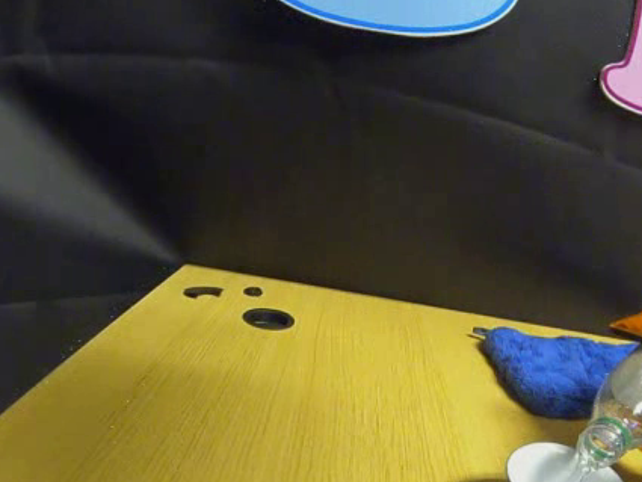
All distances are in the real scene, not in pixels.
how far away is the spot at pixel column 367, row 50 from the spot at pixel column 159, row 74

Between the spot at pixel column 159, row 74 and the spot at pixel column 367, row 50, the distance is 228 mm.

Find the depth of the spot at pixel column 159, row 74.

The camera is separated from the spot at pixel column 159, row 74 by 496 mm.

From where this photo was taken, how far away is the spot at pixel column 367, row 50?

The camera is separated from the spot at pixel column 367, row 50 by 471 mm.

